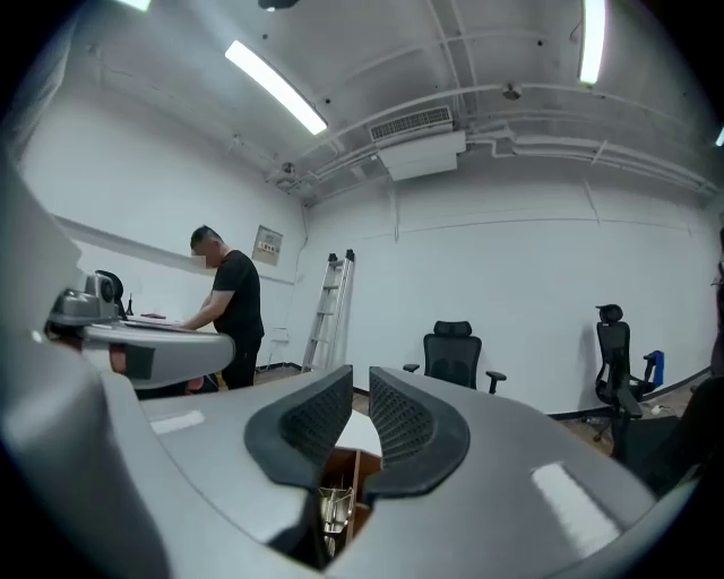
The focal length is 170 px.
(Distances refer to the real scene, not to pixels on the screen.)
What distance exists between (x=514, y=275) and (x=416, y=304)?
8.659ft

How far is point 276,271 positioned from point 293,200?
11.017ft

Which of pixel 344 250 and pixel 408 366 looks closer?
pixel 408 366

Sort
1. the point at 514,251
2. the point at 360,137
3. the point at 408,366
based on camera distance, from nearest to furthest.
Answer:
the point at 408,366 < the point at 514,251 < the point at 360,137

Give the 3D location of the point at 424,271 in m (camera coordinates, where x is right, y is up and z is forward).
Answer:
(1.853, 0.377, 4.587)

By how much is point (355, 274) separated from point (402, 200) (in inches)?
118.37

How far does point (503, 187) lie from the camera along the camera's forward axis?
146.34 inches

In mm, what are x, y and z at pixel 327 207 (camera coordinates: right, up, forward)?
(-1390, 3504, 7225)

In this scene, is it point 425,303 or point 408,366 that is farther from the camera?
point 425,303

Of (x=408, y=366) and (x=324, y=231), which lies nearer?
(x=408, y=366)

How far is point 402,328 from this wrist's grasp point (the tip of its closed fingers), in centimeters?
476.7

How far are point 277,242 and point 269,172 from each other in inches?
113.20

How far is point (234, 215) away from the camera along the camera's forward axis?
4862 millimetres

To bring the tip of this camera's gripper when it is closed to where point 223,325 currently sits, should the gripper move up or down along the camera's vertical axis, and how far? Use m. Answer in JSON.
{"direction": "down", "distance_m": 0.483}

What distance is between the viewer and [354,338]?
17.239 feet

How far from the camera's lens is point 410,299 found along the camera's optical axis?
4643 millimetres

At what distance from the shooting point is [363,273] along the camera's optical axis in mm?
5602

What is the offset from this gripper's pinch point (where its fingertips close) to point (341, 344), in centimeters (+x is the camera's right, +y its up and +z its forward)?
(-56.8, -189.6, 534.6)

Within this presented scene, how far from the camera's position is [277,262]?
642.7cm

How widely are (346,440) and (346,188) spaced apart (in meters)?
7.27

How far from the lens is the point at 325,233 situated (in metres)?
6.93

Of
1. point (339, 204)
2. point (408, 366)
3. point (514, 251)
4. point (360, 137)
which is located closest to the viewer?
point (408, 366)

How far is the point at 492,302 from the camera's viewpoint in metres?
3.54

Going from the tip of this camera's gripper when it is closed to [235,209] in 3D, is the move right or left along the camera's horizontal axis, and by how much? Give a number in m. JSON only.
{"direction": "left", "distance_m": 4.215}

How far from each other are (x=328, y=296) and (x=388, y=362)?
2941 millimetres

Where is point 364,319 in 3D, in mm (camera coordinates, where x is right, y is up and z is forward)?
(196, -1058, 5227)

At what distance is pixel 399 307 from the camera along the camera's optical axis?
4738 millimetres
